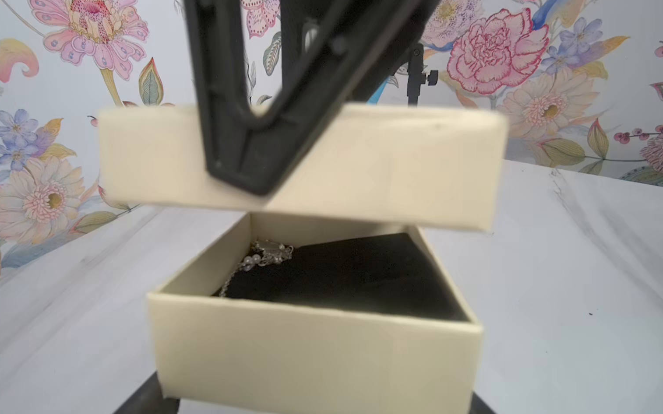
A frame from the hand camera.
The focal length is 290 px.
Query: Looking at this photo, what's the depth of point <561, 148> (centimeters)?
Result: 57.5 cm
